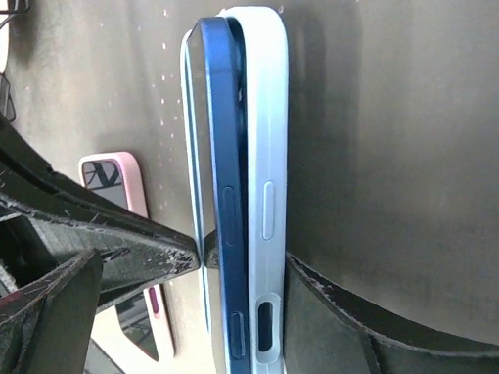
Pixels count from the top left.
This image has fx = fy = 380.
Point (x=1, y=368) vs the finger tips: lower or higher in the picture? lower
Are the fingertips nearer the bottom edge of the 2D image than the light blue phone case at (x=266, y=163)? yes
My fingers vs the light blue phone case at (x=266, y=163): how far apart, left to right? 2.4 cm right
